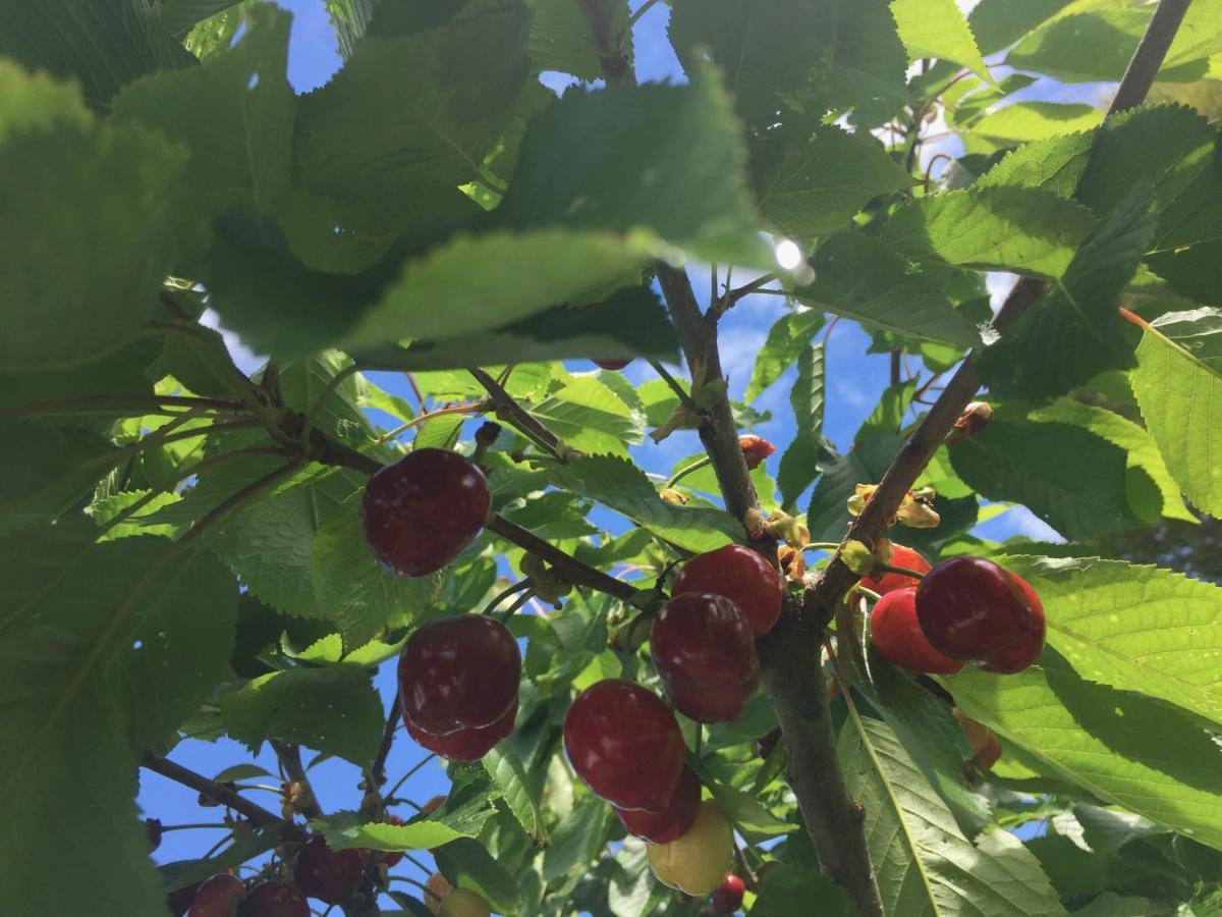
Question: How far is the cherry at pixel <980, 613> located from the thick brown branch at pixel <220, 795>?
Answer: 0.271 metres.

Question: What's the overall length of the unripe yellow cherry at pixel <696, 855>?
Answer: 0.020 metres.

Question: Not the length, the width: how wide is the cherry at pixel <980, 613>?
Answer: 0.021 metres.

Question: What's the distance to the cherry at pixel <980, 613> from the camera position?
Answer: 0.253 metres.

